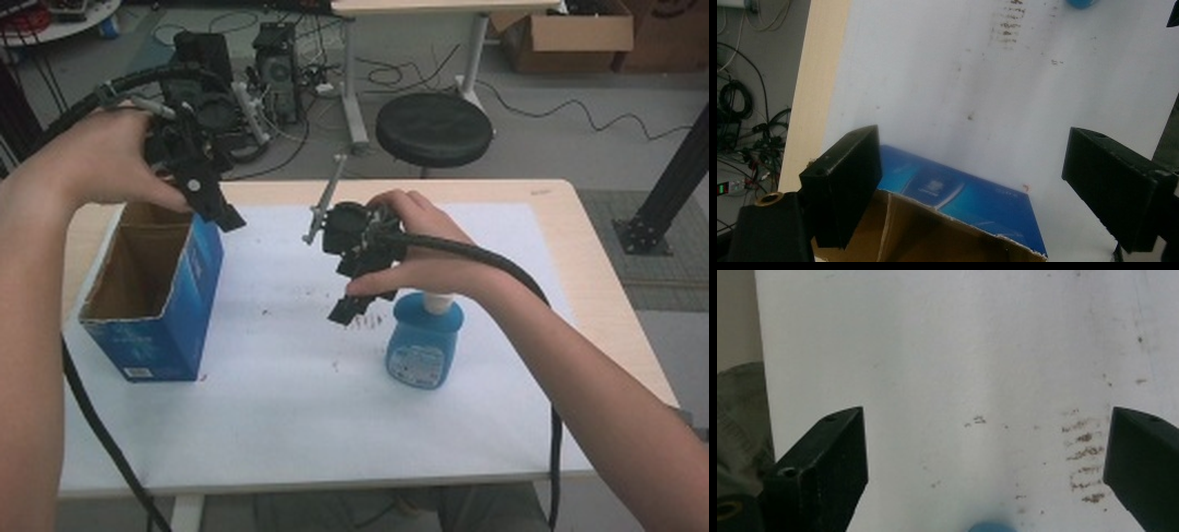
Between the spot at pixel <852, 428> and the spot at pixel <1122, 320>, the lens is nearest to the spot at pixel <852, 428>.
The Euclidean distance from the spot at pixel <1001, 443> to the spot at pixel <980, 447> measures 0.6 inches.
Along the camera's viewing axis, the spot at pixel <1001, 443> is 10.7 inches out.
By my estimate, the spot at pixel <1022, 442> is 10.6 inches from the camera.
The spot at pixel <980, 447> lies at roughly 10.7 inches from the camera.
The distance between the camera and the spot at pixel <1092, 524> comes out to 10.3 inches.
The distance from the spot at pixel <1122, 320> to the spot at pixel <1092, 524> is 6.1 inches.
